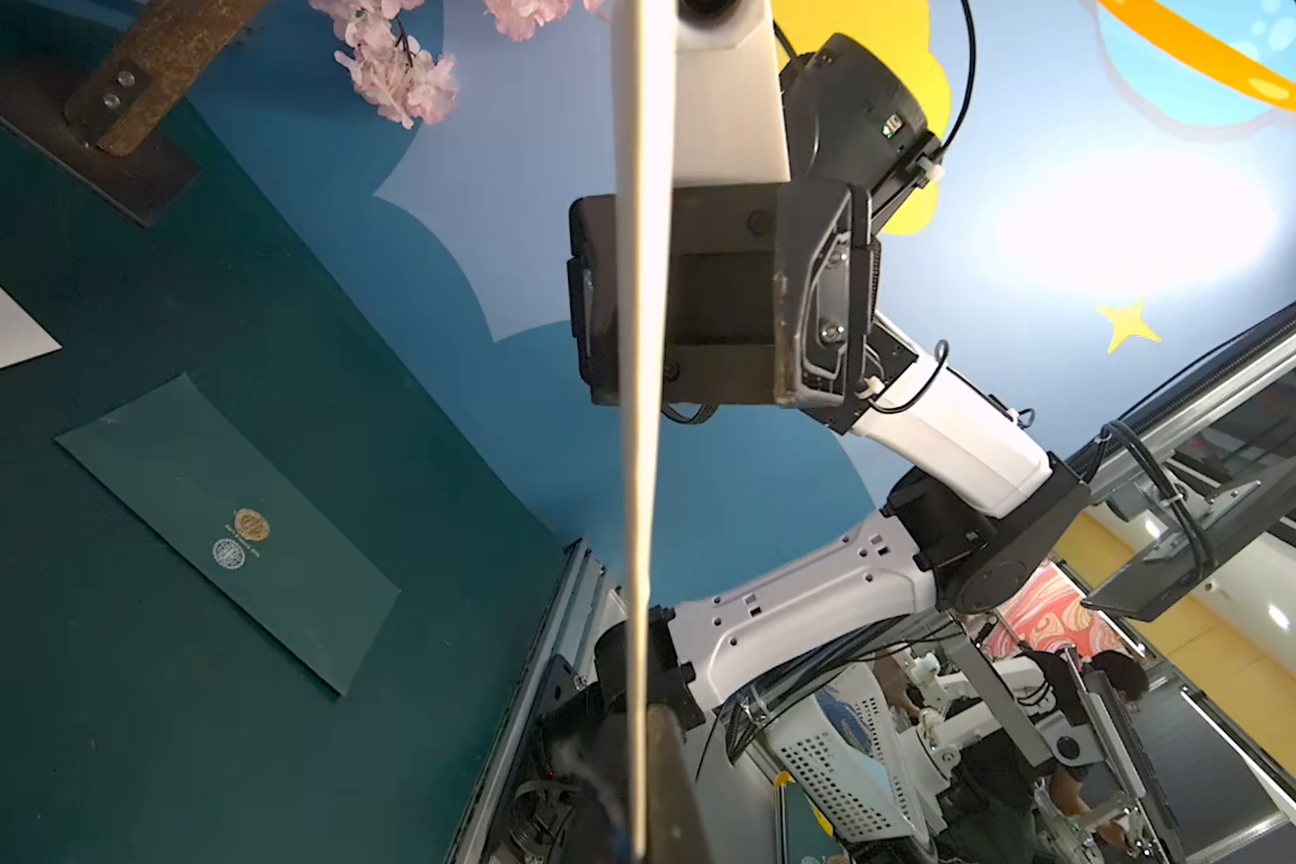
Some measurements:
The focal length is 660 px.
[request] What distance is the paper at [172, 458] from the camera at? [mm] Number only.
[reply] 420
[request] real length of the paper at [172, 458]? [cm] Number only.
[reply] 21.4
